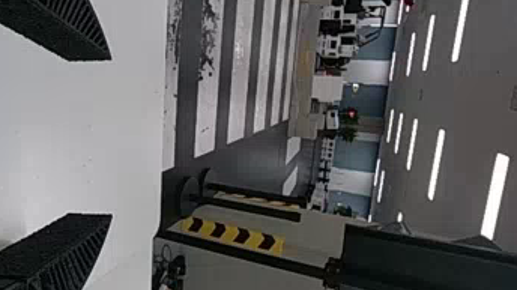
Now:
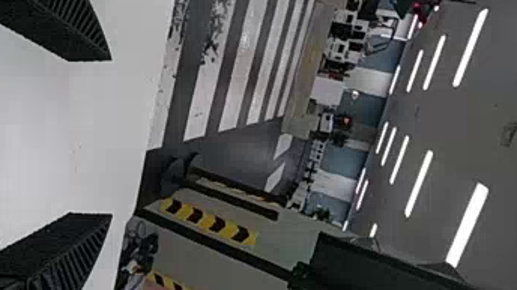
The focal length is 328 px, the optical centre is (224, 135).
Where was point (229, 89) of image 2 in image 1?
[230, 100]
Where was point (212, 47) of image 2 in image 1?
[208, 61]
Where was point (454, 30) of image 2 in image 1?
[442, 8]
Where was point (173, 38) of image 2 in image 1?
[169, 57]
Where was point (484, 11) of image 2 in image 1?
out of view
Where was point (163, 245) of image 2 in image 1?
[190, 266]
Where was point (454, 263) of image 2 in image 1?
[490, 235]
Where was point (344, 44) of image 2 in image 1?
[336, 39]
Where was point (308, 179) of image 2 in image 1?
[324, 179]
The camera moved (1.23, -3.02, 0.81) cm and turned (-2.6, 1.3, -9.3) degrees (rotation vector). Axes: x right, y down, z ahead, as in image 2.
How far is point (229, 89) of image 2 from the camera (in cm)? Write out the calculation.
Same point in image 1: (230, 100)
Lens distortion: small
Corrected for the turn = (230, 100) rotated by (2.6, -1.3, 9.3) degrees = (229, 86)
Parallax in y = 86 - 89 = -3 px, too small to triangulate
Depth ≈ 323.0 cm
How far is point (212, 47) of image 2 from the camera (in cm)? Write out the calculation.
Same point in image 1: (208, 61)
Lens distortion: small
Corrected for the turn = (208, 61) rotated by (2.6, -1.3, 9.3) degrees = (214, 43)
Parallax in y = 43 - 47 = -4 px, too small to triangulate
Depth ≈ 261.9 cm
